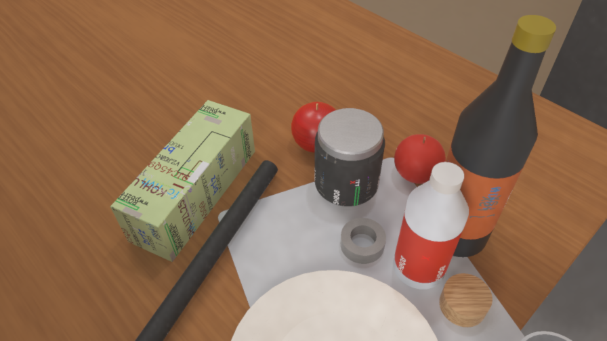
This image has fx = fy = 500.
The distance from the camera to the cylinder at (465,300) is 21 inches.
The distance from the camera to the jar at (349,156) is 23 inches.
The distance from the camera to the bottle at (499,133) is 18 inches.
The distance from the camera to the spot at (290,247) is 25 inches.
